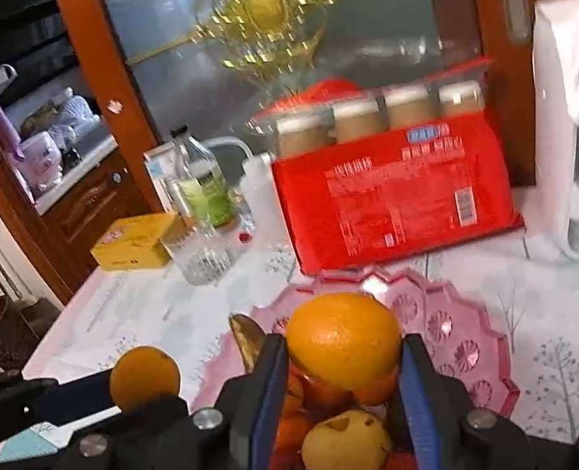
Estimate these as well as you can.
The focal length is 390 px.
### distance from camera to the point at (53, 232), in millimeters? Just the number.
1301

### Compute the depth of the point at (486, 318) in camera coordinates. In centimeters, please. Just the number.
29.6

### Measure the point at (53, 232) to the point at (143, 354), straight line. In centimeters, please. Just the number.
142.3

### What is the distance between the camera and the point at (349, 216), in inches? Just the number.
17.8

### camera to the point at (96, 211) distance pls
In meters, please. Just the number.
1.524

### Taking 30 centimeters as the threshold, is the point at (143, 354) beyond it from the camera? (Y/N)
N

